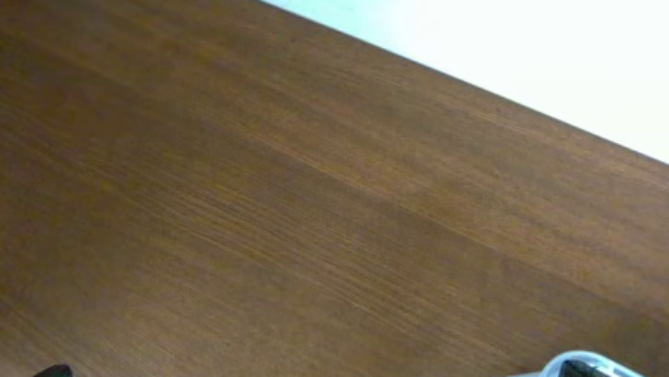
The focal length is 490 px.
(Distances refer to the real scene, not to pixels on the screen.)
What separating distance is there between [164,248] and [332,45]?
0.262 metres

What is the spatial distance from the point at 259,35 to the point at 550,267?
364 millimetres

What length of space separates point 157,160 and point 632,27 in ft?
1.348

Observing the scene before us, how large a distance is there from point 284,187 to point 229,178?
5.3 centimetres

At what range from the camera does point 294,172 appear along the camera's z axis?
0.469m

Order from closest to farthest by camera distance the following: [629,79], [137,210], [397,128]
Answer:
[629,79] < [137,210] < [397,128]

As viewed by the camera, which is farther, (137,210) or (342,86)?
(342,86)

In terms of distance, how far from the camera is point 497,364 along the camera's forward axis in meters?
0.417

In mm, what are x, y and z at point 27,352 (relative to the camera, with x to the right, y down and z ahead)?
(-270, 143, 412)

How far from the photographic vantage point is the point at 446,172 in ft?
1.545

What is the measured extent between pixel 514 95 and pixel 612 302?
212mm

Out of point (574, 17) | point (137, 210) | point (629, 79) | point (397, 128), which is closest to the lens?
point (574, 17)

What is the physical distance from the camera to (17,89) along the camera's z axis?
1.610 feet

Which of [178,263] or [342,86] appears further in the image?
[342,86]

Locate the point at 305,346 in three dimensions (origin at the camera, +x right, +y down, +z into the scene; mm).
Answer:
(-26, 137, 419)

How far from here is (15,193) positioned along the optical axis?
457 millimetres

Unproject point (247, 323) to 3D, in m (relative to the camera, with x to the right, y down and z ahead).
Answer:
(-0.077, 0.119, 0.424)

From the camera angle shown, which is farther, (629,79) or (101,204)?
(101,204)

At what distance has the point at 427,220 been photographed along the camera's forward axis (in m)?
0.456

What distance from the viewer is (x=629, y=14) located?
0.357m

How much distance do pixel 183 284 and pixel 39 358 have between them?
0.138 metres

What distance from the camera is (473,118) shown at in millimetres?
489

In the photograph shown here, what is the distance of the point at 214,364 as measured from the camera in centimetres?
41.2
